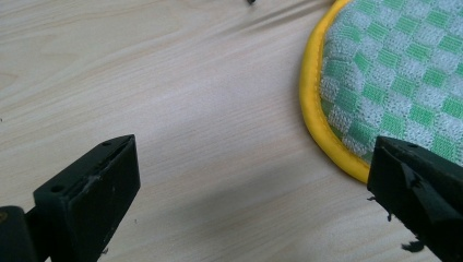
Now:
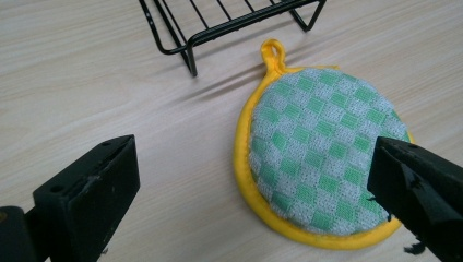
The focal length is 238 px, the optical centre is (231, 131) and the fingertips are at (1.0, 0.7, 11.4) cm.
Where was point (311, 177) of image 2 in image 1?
[400, 106]
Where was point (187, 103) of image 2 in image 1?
[243, 32]
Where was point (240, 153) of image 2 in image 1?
[310, 80]
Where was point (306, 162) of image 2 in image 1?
[393, 89]
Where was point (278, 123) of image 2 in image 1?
[359, 43]
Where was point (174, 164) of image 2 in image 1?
[229, 95]
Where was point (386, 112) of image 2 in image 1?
out of view
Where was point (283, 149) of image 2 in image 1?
[365, 72]
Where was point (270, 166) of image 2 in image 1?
[351, 89]
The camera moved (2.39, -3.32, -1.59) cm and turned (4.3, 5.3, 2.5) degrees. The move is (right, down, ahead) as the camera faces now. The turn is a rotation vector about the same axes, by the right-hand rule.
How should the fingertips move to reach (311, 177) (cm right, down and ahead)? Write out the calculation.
Same point in image 1: (400, 106)
Lens distortion: small
Without the rotation = (400, 106) rotated by (-4.3, -5.3, -2.5) degrees = (367, 118)
Shift in y = 118 − 177 = -59 px
Pixels from centre = 118 − 131 = -13 px
Depth = (focal length × move down − pixels from centre × move ahead) / shift = (238 × (-3.32) − (-13) × (-1.59)) / (-59) = (-790.16 − 20.67) / (-59) = -810.83 / (-59) = 13.7 cm
Right of the camera = (x − centre x) × depth / focal length = (311 − 231) × 13.7 / 238 = 4.6 cm
Down from the camera = (y − centre y) × depth / focal length = (177 − 131) × 13.7 / 238 = 2.6 cm
From the fingertips = (right, down, depth) − fingertips = (4.6, 2.6, 13.7) − (1.0, 0.7, 11.4) = (3.6, 1.9, 2.3) cm
Between the fingers? no
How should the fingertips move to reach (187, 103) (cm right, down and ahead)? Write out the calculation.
Same point in image 1: (243, 32)
Lens distortion: small
Without the rotation = (243, 32) rotated by (-4.3, -5.3, -2.5) degrees = (217, 52)
Shift in y = 52 − 103 = -51 px
Pixels from centre = 52 − 131 = -79 px
Depth = (focal length × move down − pixels from centre × move ahead) / shift = (238 × (-3.32) − (-79) × (-1.59)) / (-51) = (-790.16 − 125.61) / (-51) = -915.77 / (-51) = 18.0 cm
Right of the camera = (x − centre x) × depth / focal length = (187 − 231) × 18.0 / 238 = -3.3 cm
Down from the camera = (y − centre y) × depth / focal length = (103 − 131) × 18.0 / 238 = -2.1 cm
From the fingertips = (right, down, depth) − fingertips = (-3.3, -2.1, 18.0) − (1.0, 0.7, 11.4) = (-4.3, -2.8, 6.6) cm
Between the fingers? no
